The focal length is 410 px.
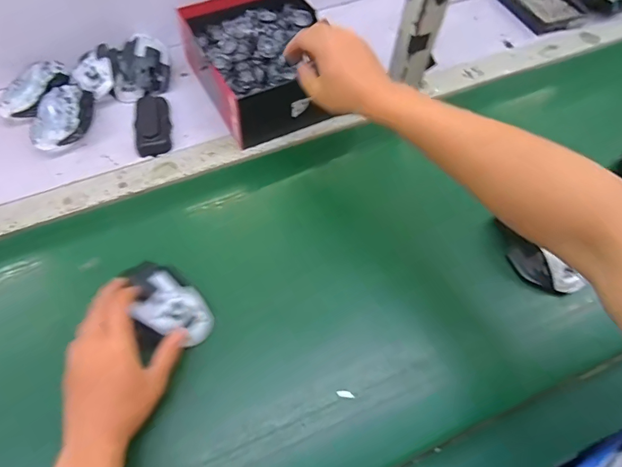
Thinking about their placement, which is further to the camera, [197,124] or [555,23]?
[555,23]

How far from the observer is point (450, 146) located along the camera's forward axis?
37.3 cm

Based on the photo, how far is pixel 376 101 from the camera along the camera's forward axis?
405mm

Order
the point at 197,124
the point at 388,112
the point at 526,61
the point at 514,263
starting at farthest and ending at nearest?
the point at 526,61 → the point at 197,124 → the point at 514,263 → the point at 388,112

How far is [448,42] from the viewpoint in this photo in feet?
2.661

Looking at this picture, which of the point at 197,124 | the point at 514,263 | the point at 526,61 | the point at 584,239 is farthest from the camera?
the point at 526,61

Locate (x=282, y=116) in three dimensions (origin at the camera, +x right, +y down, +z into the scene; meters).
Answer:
(-0.045, -0.181, 0.630)

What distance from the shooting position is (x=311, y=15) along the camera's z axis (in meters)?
0.611

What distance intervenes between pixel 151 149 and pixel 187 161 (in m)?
0.055

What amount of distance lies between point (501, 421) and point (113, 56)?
2.295 ft

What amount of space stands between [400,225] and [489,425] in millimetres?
288

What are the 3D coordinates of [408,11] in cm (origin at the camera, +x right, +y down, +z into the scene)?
(12.3, -28.5, 54.0)

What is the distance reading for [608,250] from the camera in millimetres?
312

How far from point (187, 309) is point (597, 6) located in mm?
862

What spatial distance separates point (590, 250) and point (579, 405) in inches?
7.10

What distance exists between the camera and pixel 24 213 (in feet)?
1.618

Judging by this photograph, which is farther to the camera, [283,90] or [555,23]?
[555,23]

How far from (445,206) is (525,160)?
245mm

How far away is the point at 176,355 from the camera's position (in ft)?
1.290

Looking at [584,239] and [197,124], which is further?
[197,124]

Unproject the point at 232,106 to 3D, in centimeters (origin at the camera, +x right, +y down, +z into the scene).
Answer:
(-10.2, -16.3, 51.7)

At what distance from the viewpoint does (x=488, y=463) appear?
390 mm

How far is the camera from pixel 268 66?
583mm
